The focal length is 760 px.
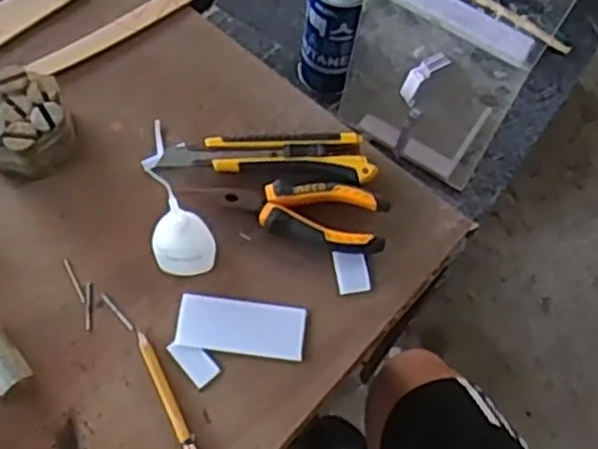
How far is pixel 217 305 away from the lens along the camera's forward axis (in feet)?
1.844

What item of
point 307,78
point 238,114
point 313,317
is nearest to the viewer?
point 313,317

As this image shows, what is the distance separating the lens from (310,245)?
0.583 meters

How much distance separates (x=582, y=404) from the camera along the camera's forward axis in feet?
4.352

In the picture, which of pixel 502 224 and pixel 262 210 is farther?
pixel 502 224

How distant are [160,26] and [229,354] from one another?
0.960 feet

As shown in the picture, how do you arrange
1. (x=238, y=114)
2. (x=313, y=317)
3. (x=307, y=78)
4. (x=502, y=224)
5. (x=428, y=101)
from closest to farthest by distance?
(x=313, y=317) → (x=238, y=114) → (x=428, y=101) → (x=307, y=78) → (x=502, y=224)

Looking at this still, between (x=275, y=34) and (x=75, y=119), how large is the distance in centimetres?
34.1

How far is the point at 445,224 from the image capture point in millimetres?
596

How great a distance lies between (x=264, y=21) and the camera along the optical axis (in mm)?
895

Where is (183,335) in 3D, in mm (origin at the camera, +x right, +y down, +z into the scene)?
(-84, 81, 550)

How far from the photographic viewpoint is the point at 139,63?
640 mm

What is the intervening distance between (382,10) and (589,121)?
3.179ft

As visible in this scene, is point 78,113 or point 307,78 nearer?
point 78,113

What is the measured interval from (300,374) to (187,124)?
22.4cm

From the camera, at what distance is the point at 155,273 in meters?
0.571

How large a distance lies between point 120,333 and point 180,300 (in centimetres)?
4.9

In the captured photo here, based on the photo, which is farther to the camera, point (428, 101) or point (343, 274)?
point (428, 101)

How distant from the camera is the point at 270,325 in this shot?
21.96 inches

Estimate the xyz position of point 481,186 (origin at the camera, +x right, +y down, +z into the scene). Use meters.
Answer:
(0.195, -0.041, 0.820)

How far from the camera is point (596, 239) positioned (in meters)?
1.427

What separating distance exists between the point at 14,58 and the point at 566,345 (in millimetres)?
1073

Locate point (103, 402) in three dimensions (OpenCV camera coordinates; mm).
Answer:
(-138, 125, 532)
